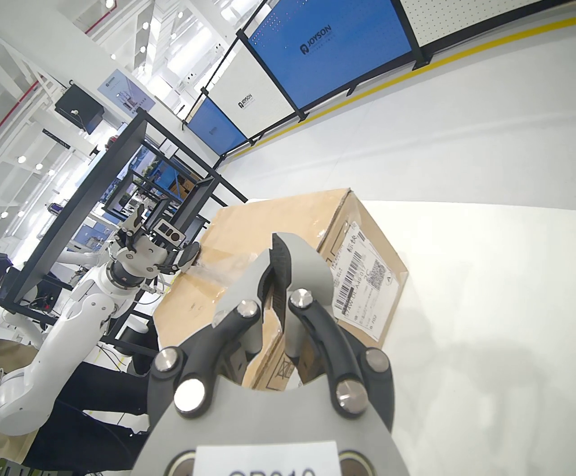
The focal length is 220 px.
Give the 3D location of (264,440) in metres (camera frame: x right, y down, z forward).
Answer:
(-0.004, 0.047, 0.050)

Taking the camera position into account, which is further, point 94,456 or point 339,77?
point 339,77

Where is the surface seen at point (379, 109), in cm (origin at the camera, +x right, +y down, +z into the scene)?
(83.8, -110.3, 178.0)

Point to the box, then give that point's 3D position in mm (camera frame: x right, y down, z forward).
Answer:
(278, 216), at (-3, -26, 255)

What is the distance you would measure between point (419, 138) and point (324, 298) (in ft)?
5.253

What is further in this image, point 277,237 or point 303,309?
point 277,237

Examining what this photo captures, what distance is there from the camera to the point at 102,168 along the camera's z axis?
27.13 inches

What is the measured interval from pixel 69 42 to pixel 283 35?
9.147 feet

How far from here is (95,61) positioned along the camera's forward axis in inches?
101.74

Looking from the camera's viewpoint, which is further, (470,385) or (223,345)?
(470,385)

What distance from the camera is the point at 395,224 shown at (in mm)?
332

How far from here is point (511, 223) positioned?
0.223 meters

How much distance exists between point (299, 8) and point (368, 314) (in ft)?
8.644

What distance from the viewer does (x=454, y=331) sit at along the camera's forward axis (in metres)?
0.216

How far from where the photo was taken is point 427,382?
21.1 cm

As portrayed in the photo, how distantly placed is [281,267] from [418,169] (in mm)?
1365

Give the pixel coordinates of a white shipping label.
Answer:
(360, 279)

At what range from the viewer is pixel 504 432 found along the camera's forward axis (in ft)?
0.503

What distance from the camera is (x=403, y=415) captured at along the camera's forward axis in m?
0.210
